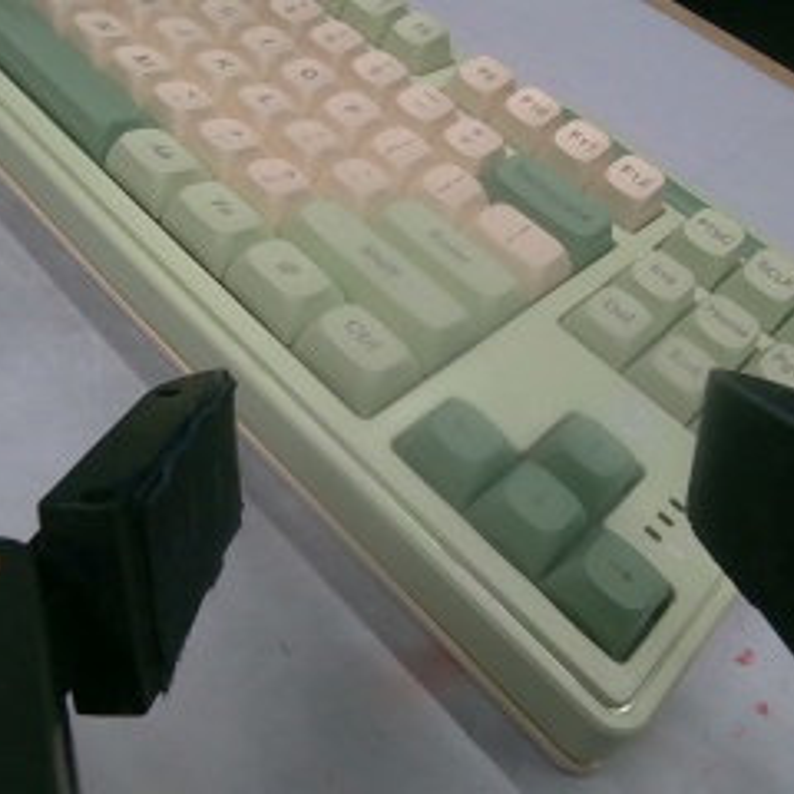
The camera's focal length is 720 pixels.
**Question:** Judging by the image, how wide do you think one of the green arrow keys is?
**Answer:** 1.7 cm

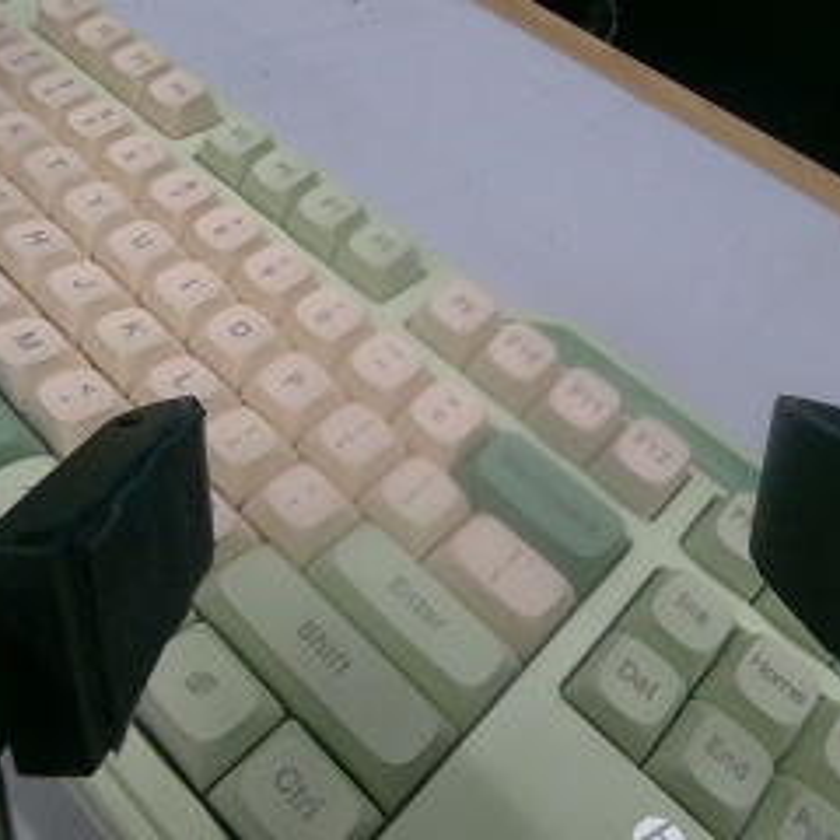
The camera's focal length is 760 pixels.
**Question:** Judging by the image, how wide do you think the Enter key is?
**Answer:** 1.5 cm

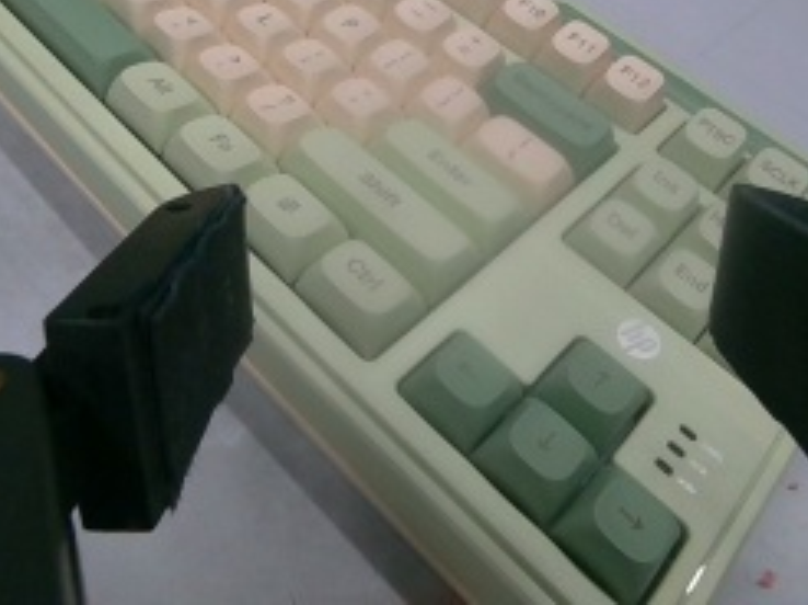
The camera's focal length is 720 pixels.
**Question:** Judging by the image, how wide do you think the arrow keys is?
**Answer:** 1.6 cm

